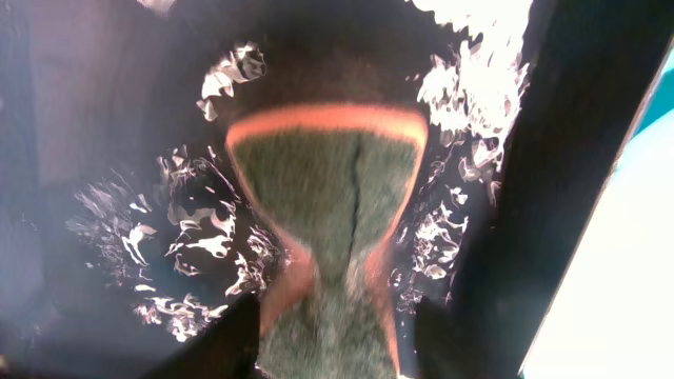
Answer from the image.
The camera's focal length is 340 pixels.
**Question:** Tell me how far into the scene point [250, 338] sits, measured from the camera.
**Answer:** 3.3 inches

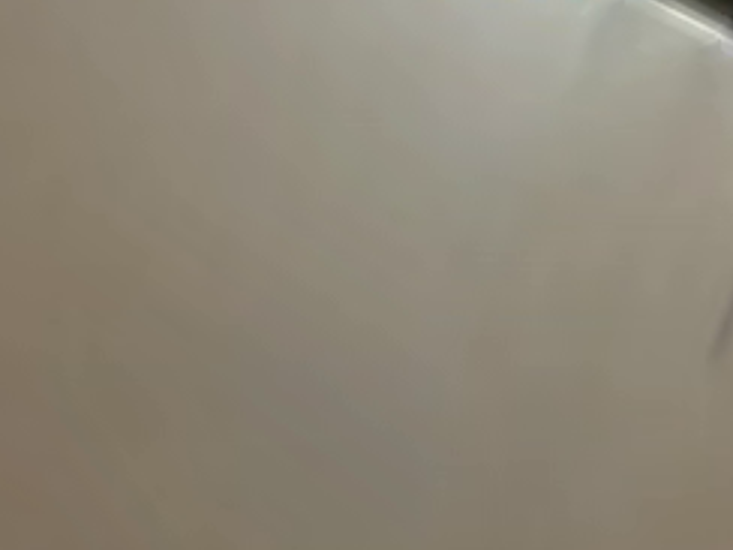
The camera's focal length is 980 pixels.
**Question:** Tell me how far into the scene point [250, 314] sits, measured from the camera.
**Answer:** 27.6 inches

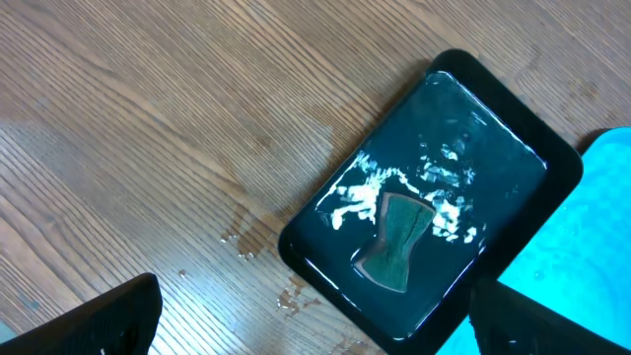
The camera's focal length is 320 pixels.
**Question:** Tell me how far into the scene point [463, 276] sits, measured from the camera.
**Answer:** 13.3 inches

